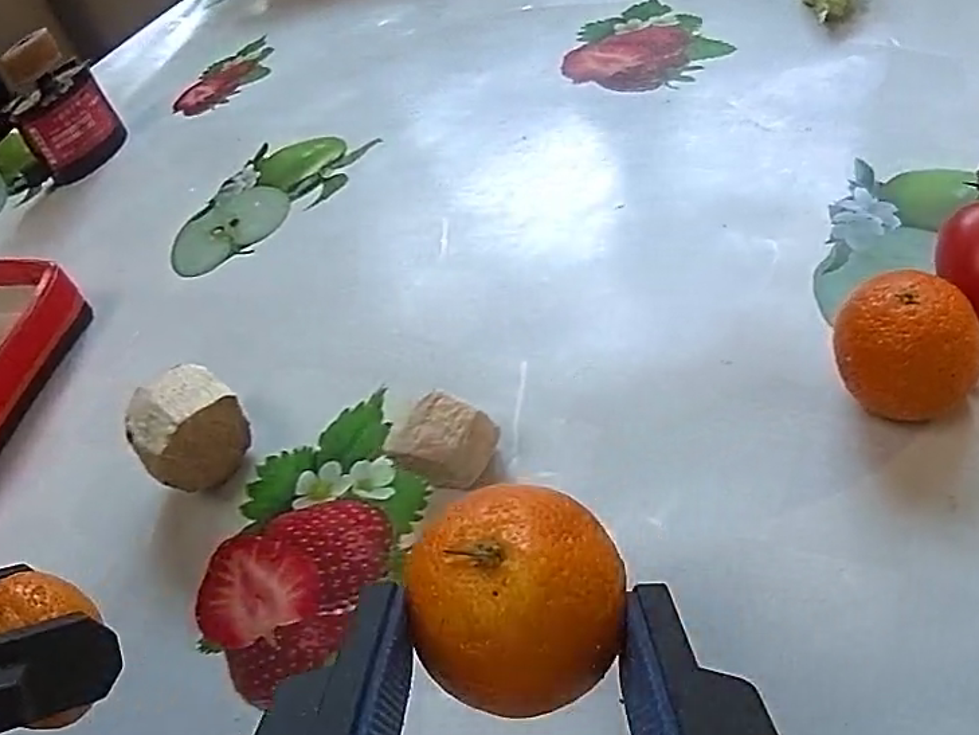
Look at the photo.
object width the orange seen at x=513, y=574 (inches):
1.2
the rough beige chunk seen at x=185, y=422 z distance from camera (inches):
8.3
